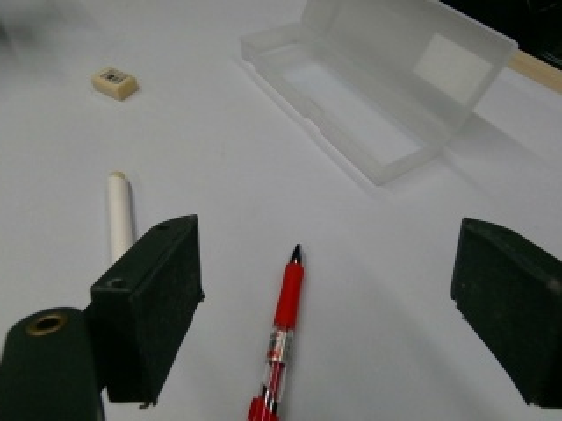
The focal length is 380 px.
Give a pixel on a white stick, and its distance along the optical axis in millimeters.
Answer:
[122,213], 247 millimeters

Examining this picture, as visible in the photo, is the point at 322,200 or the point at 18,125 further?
the point at 18,125

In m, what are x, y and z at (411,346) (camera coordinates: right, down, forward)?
(0.069, 0.072, 0.199)

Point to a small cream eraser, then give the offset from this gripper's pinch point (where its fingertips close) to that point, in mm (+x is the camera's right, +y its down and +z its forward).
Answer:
(115, 83), offset (-152, -115, 214)

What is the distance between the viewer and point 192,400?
18.2 cm

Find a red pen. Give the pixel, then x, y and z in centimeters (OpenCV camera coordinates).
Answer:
(283, 330), at (0.1, 6.2, 19.6)

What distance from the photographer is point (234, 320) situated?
0.208 m

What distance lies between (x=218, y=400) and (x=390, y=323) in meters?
0.097

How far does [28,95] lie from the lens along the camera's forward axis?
33.6 cm

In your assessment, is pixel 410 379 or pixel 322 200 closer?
pixel 410 379

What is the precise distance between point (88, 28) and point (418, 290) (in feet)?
1.395

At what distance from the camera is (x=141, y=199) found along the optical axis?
263mm

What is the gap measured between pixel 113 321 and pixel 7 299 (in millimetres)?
197

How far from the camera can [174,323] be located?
0.264ft

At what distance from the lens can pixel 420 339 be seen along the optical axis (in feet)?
0.661

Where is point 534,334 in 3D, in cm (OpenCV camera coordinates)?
(4.7, 2.3, 6.9)

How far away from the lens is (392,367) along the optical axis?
0.192m

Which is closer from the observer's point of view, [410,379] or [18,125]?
[410,379]

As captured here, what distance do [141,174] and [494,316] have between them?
9.83 inches

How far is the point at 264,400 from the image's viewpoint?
0.585ft
